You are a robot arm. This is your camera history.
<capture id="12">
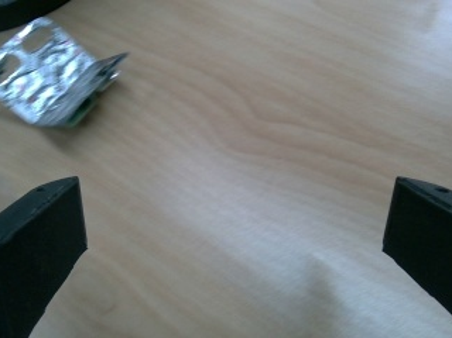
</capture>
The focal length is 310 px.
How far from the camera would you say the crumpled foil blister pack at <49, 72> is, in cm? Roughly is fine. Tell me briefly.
Maybe 18 centimetres.
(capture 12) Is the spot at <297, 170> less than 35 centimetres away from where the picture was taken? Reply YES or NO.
YES.
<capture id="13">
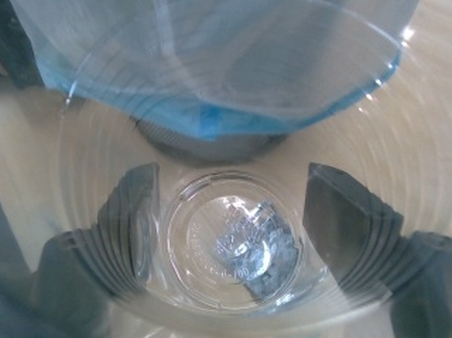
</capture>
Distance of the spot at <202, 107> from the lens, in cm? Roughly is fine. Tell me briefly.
20 centimetres.
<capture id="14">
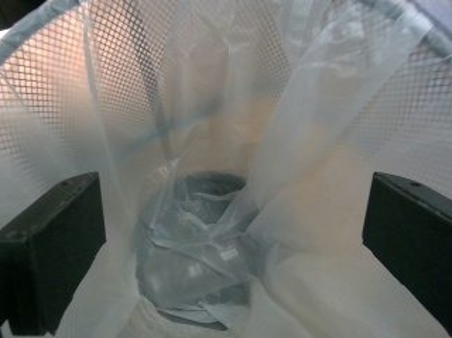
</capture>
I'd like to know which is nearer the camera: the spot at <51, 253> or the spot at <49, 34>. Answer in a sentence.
That would be the spot at <51, 253>.
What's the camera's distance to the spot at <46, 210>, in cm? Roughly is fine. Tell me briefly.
7 centimetres or so.
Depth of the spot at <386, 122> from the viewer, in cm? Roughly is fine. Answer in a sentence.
It's 18 centimetres away.
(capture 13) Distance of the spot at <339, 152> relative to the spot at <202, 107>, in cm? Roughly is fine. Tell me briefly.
Straight line: 17 centimetres.
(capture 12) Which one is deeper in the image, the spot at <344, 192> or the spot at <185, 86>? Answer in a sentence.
The spot at <185, 86> is further away.
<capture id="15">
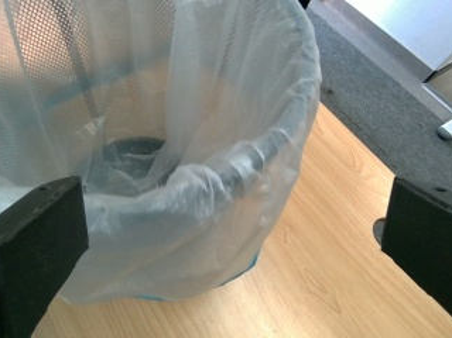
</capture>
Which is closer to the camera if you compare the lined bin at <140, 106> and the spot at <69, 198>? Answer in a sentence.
I'd say the spot at <69, 198>.
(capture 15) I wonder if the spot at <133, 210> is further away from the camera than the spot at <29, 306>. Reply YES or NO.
YES.
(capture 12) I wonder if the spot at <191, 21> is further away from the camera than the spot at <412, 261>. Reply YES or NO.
YES.
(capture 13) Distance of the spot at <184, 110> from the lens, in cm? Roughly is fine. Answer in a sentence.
The depth is 20 centimetres.
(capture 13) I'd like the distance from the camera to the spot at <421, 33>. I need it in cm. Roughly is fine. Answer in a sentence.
The depth is 38 centimetres.
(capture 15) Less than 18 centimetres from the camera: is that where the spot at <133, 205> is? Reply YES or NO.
YES.
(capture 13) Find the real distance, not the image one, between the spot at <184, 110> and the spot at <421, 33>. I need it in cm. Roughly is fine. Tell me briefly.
Approximately 34 centimetres.
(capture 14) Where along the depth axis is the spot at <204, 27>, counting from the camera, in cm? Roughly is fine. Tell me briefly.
Looks like 18 centimetres.
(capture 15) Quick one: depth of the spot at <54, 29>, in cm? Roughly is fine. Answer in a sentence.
Its depth is about 25 centimetres.
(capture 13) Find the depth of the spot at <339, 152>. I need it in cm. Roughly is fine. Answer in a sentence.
Its depth is about 31 centimetres.
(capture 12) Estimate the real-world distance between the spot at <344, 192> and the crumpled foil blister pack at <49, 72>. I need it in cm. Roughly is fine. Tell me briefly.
Around 18 centimetres.
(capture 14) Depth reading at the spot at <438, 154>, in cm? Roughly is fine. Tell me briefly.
15 centimetres, roughly.
